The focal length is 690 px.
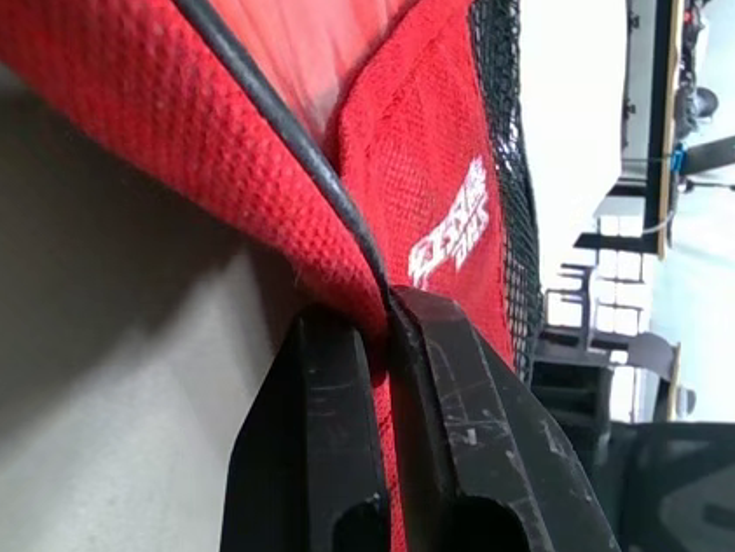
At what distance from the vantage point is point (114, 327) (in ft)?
0.317

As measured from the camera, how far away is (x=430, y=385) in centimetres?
7.4

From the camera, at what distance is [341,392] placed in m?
0.072

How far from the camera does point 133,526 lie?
11.1 cm

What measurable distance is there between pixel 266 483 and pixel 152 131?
1.35 inches

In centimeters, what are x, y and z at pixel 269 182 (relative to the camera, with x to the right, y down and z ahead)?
(-0.9, -0.9, 6.4)

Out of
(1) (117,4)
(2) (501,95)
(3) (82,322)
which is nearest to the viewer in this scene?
(1) (117,4)

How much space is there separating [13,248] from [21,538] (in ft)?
0.136

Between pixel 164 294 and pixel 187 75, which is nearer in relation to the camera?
pixel 187 75

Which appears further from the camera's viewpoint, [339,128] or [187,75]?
[339,128]

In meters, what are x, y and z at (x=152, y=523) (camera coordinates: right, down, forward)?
(-0.036, 0.042, 0.115)

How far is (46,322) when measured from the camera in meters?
0.085

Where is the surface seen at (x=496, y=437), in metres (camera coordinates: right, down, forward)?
(0.012, 0.015, 0.068)

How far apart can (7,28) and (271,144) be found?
0.026m

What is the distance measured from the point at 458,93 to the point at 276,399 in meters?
0.103

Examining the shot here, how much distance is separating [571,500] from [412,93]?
0.087 meters

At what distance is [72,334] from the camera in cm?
9.0

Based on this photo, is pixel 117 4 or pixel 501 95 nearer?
pixel 117 4

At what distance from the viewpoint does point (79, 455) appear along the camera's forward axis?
97 mm

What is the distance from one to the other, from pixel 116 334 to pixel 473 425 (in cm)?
5.5

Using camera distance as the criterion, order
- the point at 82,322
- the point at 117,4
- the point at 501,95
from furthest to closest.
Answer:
the point at 501,95, the point at 82,322, the point at 117,4

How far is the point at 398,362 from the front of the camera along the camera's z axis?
0.083 metres

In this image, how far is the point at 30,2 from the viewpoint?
5.4 centimetres
